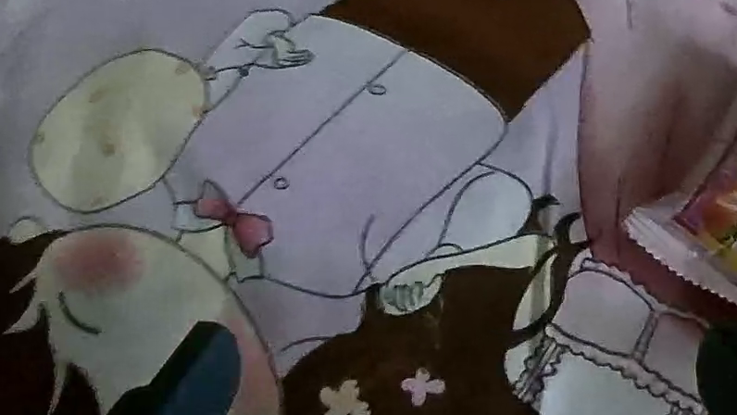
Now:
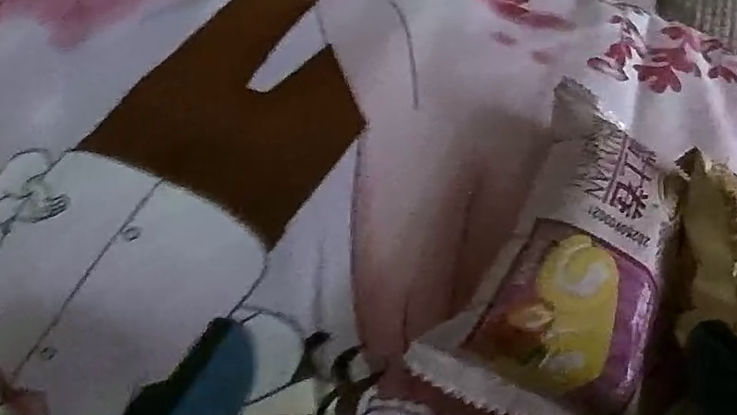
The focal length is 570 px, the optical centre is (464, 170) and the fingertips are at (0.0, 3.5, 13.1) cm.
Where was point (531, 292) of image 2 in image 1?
[735, 181]
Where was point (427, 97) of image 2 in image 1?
[639, 23]
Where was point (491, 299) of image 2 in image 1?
[702, 183]
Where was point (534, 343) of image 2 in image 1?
[733, 224]
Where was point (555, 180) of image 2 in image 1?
out of view
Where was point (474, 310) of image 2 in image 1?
[684, 192]
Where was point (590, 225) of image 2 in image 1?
out of view
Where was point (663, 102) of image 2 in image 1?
out of view
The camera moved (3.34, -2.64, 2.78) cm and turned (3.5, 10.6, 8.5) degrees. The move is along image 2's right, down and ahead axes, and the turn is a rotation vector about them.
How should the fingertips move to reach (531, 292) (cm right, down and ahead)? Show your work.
Match in image 1: (735, 181)
Lens distortion: large, but it has little effect on this depth
With the camera's turn undone = (735, 181) rotated by (-3.5, -10.6, -8.5) degrees = (617, 184)
Shift in y = 184 - 292 = -108 px
Pixels from centre = 184 - 170 = 14 px
Depth = (focal length · move down - pixels from centre · move ahead) / shift = (570 · (-2.64) - 14 · 2.78) / (-108) = (-1504.8 - 38.92) / (-108) = -1543.72 / (-108) = 14.3 cm
Right of the camera = (x - centre x) · depth / focal length = (531 - 464) · 14.3 / 570 = 1.7 cm
Down from the camera = (y - centre y) · depth / focal length = (292 - 170) · 14.3 / 570 = 3.1 cm
Offset = (right, down, depth) - fingertips = (1.7, 3.1, 14.3) - (0.0, 3.5, 13.1) = (1.7, -0.4, 1.2) cm
If I closed now, would that point be between the fingertips? maybe
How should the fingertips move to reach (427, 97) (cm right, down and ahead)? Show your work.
Match in image 1: (639, 23)
Lens distortion: too large to triangulate
Depth ≈ 19.8 cm
Right of the camera = (x - centre x) · depth / focal length = (427 - 464) · 19.8 / 570 = -1.3 cm
Down from the camera = (y - centre y) · depth / focal length = (97 - 170) · 19.8 / 570 = -2.5 cm
Offset = (right, down, depth) - fingertips = (-1.3, -2.5, 19.8) - (0.0, 3.5, 13.1) = (-1.3, -6.0, 6.7) cm
If I closed now, would that point be between the fingertips? no
